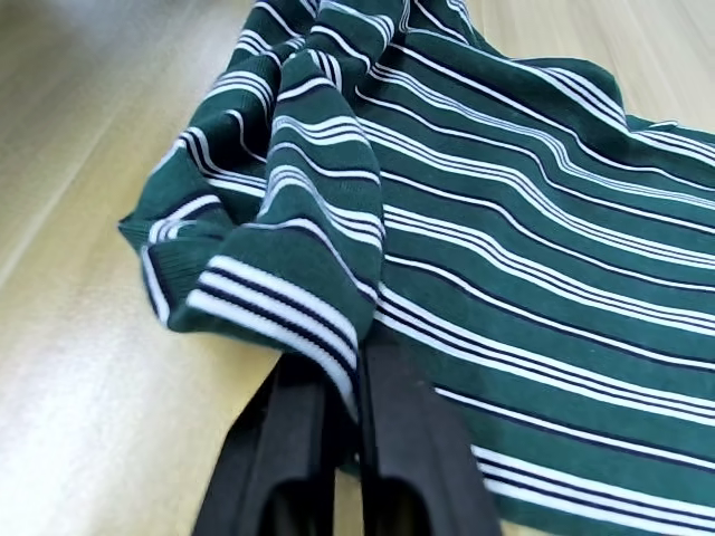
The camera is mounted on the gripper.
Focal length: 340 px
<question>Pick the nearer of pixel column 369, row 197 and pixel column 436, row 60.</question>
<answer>pixel column 369, row 197</answer>
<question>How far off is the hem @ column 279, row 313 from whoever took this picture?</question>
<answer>6.5 centimeters</answer>
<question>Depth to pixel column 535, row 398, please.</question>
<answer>12.2 centimeters</answer>
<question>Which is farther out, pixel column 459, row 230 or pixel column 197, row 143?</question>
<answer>pixel column 459, row 230</answer>
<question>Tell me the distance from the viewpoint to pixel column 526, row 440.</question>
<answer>11.6 centimeters</answer>
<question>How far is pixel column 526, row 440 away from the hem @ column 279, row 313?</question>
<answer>10.1 centimeters</answer>
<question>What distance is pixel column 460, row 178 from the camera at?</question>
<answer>15.7 centimeters</answer>
